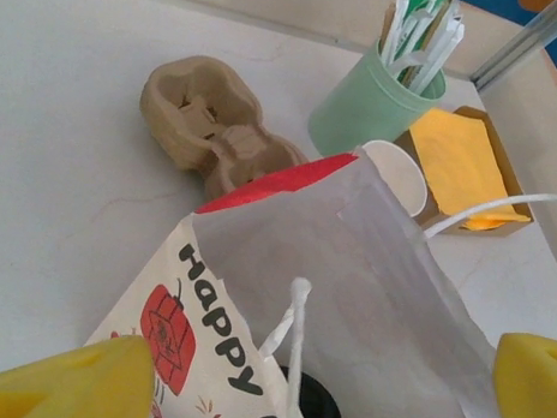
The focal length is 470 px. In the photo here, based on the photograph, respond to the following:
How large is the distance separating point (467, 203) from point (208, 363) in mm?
549

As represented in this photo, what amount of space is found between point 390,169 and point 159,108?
9.71 inches

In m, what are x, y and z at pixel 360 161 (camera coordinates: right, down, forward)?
(0.046, -0.026, 0.258)

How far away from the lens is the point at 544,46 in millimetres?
852

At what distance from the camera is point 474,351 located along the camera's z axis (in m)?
0.249

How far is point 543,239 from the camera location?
0.779 m

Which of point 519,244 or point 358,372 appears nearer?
point 358,372

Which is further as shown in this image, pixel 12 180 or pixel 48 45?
pixel 48 45

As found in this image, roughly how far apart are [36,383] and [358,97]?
51.2cm

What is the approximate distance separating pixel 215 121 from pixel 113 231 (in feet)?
0.511

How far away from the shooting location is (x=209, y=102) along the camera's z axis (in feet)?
1.690

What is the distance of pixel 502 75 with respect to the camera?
0.919 meters

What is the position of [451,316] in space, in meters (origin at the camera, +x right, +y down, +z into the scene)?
(0.093, 0.058, 0.250)

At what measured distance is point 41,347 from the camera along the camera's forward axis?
38.4cm

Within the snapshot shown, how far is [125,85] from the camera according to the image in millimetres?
529

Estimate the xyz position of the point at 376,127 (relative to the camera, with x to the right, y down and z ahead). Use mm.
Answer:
(118, -98, 558)

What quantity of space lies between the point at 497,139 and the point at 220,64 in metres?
0.492

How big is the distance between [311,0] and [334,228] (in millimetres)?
526

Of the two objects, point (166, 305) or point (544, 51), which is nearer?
point (166, 305)

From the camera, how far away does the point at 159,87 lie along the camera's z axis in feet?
1.501

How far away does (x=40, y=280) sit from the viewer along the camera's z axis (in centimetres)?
40.4

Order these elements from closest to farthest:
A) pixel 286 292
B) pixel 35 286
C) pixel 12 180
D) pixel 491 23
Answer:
pixel 286 292 → pixel 35 286 → pixel 12 180 → pixel 491 23

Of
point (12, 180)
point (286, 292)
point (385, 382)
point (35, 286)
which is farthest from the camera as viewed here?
point (12, 180)
